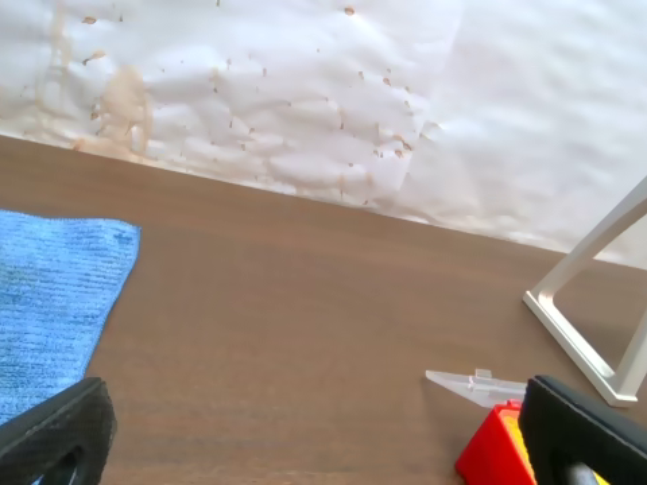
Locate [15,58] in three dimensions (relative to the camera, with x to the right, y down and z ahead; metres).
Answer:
(-0.362, -0.217, 0.497)

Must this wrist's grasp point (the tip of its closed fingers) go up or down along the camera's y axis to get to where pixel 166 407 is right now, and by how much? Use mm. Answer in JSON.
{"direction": "down", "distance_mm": 70}

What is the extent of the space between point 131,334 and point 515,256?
1.877 feet

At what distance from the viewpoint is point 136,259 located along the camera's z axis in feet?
1.299

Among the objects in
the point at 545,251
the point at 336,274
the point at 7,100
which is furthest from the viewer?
the point at 545,251

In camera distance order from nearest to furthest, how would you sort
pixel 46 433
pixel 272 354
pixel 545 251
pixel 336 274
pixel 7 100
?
pixel 46 433, pixel 272 354, pixel 336 274, pixel 7 100, pixel 545 251

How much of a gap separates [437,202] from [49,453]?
65.3 centimetres

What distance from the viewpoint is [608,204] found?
0.737 m

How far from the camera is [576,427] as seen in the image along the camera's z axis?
75 millimetres

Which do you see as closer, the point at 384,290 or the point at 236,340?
the point at 236,340

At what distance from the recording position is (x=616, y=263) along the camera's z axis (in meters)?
0.792

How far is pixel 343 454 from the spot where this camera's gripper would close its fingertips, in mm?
219

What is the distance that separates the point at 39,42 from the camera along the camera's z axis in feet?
1.621

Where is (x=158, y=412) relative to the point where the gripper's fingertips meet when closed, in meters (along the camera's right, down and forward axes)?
(-0.101, 0.072, 0.176)

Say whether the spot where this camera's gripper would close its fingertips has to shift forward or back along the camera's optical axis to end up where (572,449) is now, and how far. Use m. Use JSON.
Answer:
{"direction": "back", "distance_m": 0.022}

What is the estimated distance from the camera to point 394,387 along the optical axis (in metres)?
0.358

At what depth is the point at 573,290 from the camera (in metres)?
0.637

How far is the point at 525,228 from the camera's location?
733 millimetres

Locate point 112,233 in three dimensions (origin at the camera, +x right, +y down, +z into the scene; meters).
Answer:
(-0.198, -0.008, 0.401)

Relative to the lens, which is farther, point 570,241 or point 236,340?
point 570,241

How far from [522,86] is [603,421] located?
0.643 m

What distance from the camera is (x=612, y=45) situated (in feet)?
2.013

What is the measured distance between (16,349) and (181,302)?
0.404ft

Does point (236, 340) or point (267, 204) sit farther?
point (267, 204)

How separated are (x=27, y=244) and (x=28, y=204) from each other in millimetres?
79

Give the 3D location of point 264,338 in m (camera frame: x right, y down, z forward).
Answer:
(-0.049, 0.080, 0.360)

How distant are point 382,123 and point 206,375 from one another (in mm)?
428
